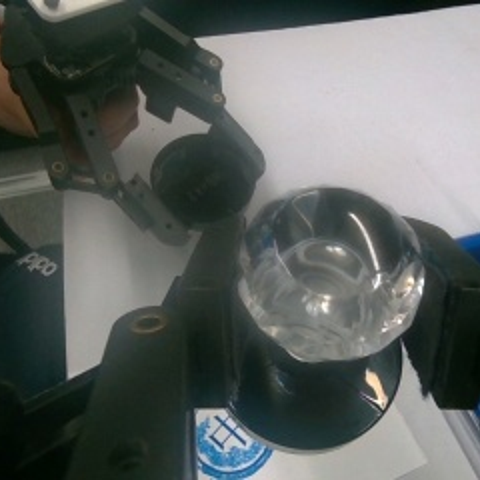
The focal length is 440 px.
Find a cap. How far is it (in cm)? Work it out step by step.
Location: (205, 181)
Endpoints: (168, 144), (235, 211)
Apparent span = √((235 - 168)² + (211 - 144)²) = 95 px
Actual span ≈ 4.9 cm
Depth = focal length · actual span / apparent span = 440 · 4.9 / 95 = 22.7 cm
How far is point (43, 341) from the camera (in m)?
0.246
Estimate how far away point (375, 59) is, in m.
0.440
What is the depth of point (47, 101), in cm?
21.2
